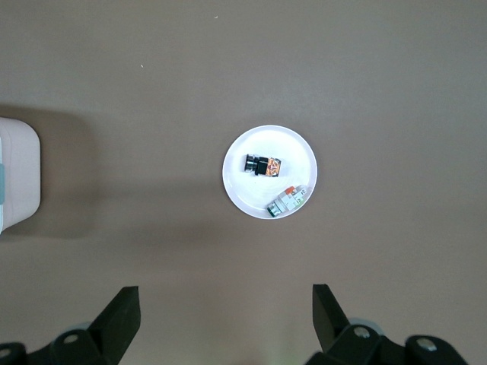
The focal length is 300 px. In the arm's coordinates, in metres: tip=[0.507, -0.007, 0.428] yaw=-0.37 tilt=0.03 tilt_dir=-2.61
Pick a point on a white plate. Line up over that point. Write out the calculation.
White plate: pixel (251, 192)
Spot straight below the gripper: (241, 183)
Offset right in the picture ≈ 0.020 m
Offset up in the picture ≈ -0.017 m
Picture right, in the arm's axes = (cos(yaw), sin(yaw)) = (cos(-0.37), sin(-0.37)) = (0.932, -0.362)
Picture up, in the arm's axes = (-sin(yaw), cos(yaw)) = (0.362, 0.932)
Move = offset right × picture right + offset up × picture up = 0.020 × (0.932, -0.362) + (-0.017) × (0.362, 0.932) = (0.012, -0.023) m
New position = tip + move = (0.507, -0.007) + (0.012, -0.023) = (0.519, -0.030) m
Distance to move = √(0.012² + (-0.023)²) = 0.026 m
Lined up already (within 0.02 m)? 0.026 ≥ 0.02, so no
